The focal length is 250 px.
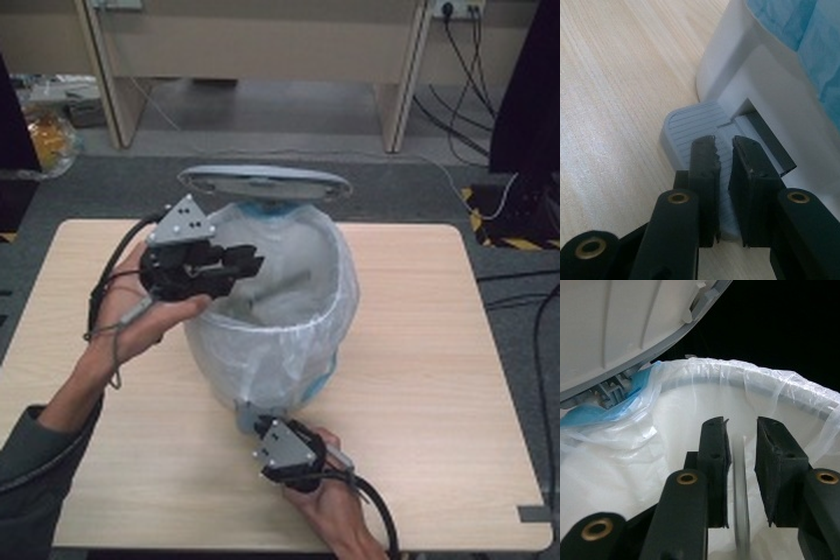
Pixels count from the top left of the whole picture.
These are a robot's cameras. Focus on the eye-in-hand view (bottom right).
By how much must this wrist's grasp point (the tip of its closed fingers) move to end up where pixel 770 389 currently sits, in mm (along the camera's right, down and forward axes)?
(38, -32, 89)

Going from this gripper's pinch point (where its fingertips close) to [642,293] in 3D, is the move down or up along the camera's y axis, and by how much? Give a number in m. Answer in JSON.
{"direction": "up", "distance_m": 0.080}

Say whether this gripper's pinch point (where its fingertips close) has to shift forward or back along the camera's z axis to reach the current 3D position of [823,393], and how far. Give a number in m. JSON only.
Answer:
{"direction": "forward", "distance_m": 0.064}

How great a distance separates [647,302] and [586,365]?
0.188 ft

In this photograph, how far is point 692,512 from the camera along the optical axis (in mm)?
58

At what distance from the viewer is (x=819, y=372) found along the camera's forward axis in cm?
60.7

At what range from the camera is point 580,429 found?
18.3 cm

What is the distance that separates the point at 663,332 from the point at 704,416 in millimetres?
84

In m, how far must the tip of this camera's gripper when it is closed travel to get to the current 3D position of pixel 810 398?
0.10

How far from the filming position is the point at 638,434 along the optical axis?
0.698ft

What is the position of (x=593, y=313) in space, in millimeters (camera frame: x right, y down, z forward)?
(-55, -55, 135)

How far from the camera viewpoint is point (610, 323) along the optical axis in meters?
0.15

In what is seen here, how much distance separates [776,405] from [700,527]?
0.538 ft

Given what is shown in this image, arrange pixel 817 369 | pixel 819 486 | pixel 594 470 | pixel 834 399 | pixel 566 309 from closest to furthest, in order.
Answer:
pixel 819 486, pixel 566 309, pixel 834 399, pixel 594 470, pixel 817 369

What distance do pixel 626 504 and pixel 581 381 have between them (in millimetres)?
116

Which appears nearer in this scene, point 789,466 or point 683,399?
point 789,466

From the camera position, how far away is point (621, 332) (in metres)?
0.17

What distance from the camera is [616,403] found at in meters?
0.20

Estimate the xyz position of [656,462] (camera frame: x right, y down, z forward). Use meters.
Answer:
(-0.040, 0.040, 0.240)

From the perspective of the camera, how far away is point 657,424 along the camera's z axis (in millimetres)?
225

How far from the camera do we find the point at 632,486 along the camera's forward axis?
23.4 centimetres

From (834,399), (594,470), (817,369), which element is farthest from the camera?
(817,369)

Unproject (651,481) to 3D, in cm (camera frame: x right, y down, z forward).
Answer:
(-4.5, 5.8, 24.5)

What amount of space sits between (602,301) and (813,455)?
17.0cm

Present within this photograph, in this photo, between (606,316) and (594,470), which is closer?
(606,316)

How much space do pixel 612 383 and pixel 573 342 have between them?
61 millimetres

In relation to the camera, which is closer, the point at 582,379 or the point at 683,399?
the point at 582,379
